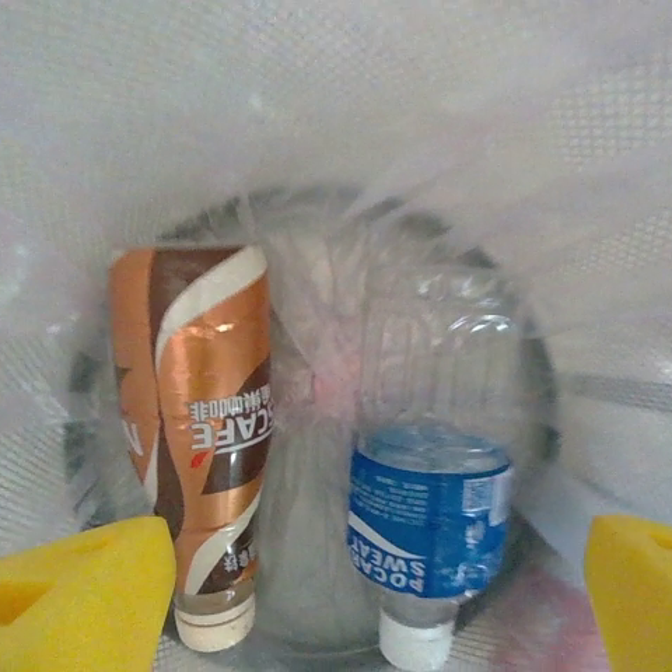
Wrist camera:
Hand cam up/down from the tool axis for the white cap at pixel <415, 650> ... down
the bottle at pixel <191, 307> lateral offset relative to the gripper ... left: 3 inches
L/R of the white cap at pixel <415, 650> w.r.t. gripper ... right
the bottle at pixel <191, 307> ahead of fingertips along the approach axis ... 5 inches
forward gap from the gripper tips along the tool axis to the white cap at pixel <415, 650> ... 3 inches
